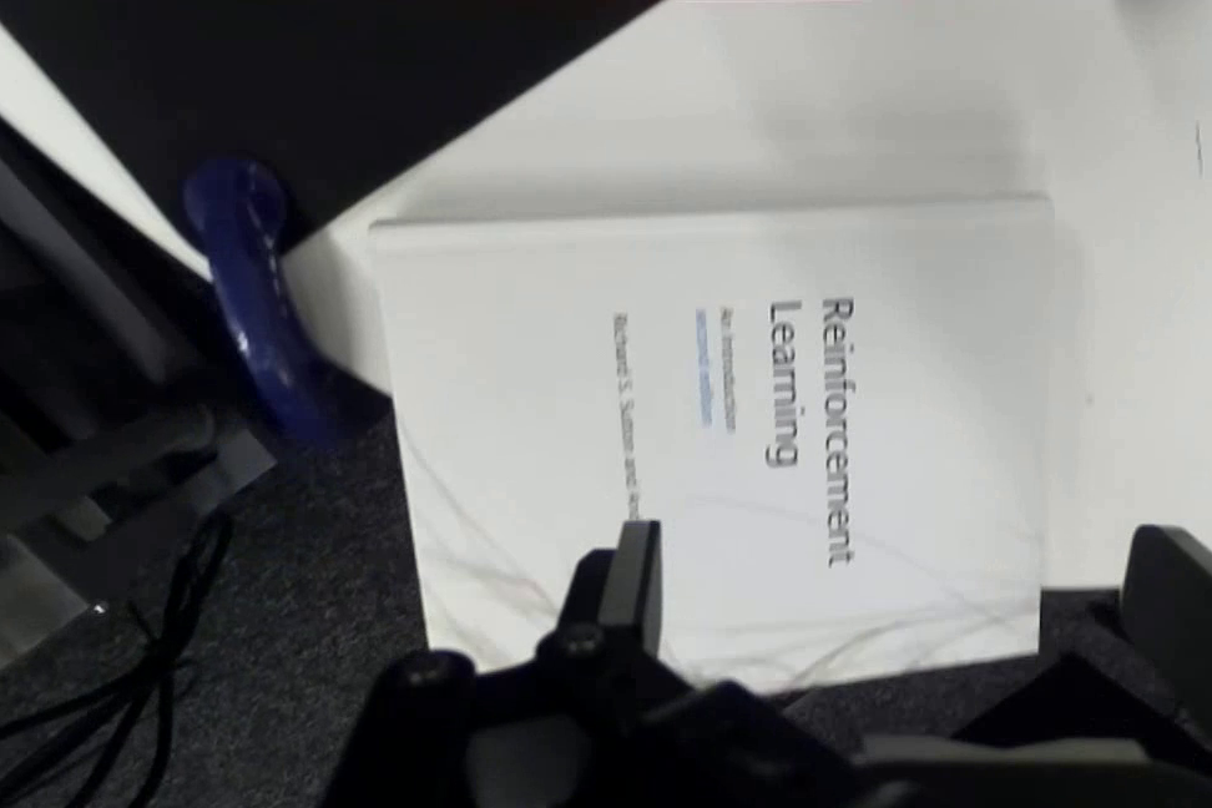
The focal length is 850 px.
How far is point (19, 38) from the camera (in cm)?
26.9
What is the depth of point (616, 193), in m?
0.317
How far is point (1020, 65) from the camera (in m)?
0.340
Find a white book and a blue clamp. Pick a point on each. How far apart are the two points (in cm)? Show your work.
White book: pixel (725, 399), depth ≈ 30.4 cm
Blue clamp: pixel (257, 298), depth ≈ 27.3 cm
Gap in the image plane ≈ 15.3 cm
Depth gap = 30.4 - 27.3 = 3.1 cm
Straight-line distance = sqrt(gap in the image plane^2 + depth gap^2) = sqrt(15.3^2 + 3.1^2) = 15.6 cm
